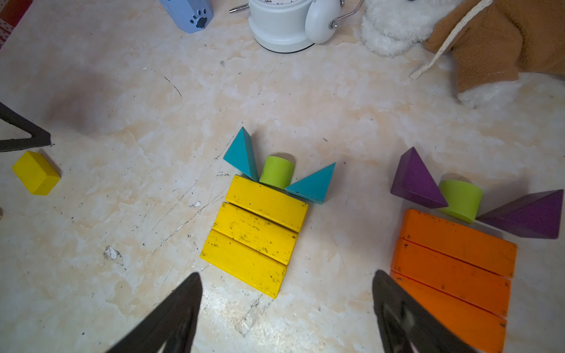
[request] How far do the arm's fingertips sit from the yellow block at (250, 266)? Answer in a sentence.
[reply] The distance separating the yellow block at (250, 266) from the fingertips is 11.7 centimetres.
[request] Is the yellow bar at (257, 233) inside 4.9 centimetres of the manipulator's finger tips? Yes or no?
[reply] No.
[request] how far left or right do the fingers have to go to be in line with the alarm clock
Answer in a sentence.
[reply] The side offset from the fingertips to the alarm clock works out to 0.4 centimetres to the right.
[request] What's the horizontal offset of the teddy bear from the tool tip in this view? Answer in a sentence.
[reply] The left/right gap between the gripper fingers and the teddy bear measures 20.0 centimetres to the right.
[request] Suppose you drive the end effector forward by 7.5 centimetres. Would you still come up short of the teddy bear? Yes or no?
[reply] Yes.
